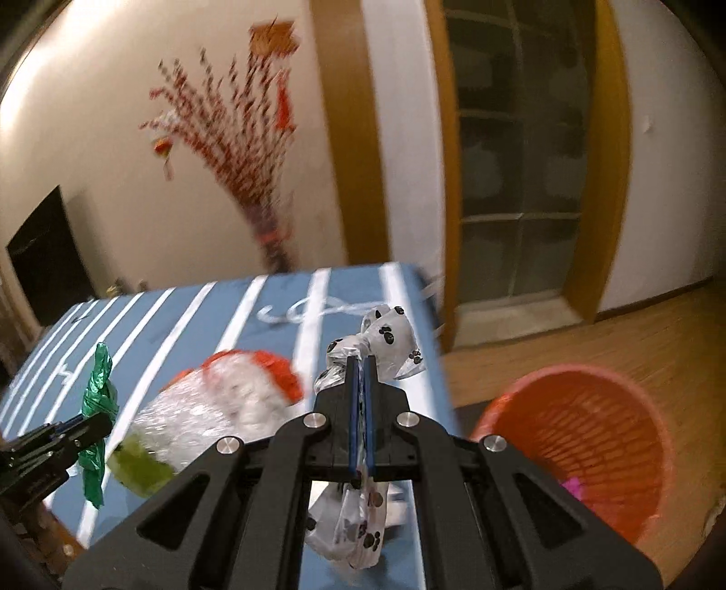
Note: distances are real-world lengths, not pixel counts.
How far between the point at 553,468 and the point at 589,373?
0.739 feet

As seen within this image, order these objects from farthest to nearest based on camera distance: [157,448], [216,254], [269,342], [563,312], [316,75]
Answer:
[563,312] → [216,254] → [316,75] → [269,342] → [157,448]

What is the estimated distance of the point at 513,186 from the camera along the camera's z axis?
116.9cm

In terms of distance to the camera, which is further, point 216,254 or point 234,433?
point 216,254

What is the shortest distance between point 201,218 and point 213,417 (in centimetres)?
94.2

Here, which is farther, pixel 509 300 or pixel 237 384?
pixel 509 300

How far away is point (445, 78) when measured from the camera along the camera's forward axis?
2.203 ft

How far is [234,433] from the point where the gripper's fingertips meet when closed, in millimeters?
187

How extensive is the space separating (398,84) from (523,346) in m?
1.33

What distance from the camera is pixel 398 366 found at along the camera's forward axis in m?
0.15

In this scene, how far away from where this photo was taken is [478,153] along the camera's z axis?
3.569ft

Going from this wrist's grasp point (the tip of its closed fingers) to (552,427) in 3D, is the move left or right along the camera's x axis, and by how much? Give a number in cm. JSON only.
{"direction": "right", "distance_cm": 30.0}

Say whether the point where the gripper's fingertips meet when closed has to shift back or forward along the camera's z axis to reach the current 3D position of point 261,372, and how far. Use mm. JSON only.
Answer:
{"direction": "forward", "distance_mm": 138}

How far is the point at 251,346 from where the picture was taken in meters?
0.39

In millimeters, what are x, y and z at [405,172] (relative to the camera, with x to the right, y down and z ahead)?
(145, -411, 870)

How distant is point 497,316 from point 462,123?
1.06 meters

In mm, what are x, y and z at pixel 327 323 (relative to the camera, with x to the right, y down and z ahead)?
(-52, 43, 416)

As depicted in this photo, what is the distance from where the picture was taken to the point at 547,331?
1.33 metres

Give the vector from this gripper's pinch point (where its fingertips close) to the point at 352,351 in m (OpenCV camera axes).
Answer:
(-0.006, -0.009, 0.006)

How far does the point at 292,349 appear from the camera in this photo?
377 millimetres

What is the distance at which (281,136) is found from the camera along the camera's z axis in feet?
1.76

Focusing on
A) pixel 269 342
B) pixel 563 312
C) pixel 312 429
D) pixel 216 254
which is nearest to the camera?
pixel 312 429

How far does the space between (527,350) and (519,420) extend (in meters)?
1.15

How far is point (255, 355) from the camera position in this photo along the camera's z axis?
12.03 inches

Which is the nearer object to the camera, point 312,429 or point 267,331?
point 312,429

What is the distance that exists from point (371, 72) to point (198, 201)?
30.22 inches

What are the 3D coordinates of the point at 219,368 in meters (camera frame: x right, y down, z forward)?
(-0.145, 0.075, 0.252)
